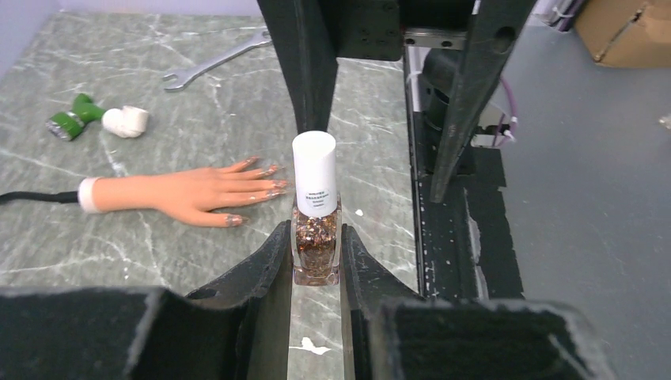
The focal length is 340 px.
Prompt: how wide the small nail polish bottle at 315,215 is? No need to be exact.
Response: 2 centimetres

Prompt: The silver spanner at 183,75 or the small nail polish bottle at 315,215: which one is farther away from the camera?
A. the silver spanner B. the small nail polish bottle
Response: A

Prompt: What's the overall length of the white cap at 313,144?
A. 8 centimetres B. 5 centimetres C. 3 centimetres D. 2 centimetres
Response: C

Prompt: Distance between the white cap at 313,144 and the silver spanner at 183,75 please
A. 26 centimetres B. 57 centimetres C. 123 centimetres
Response: B

Prompt: What depth does the camera see the white cap at 313,144 at?
A. 12 centimetres B. 21 centimetres
Response: A

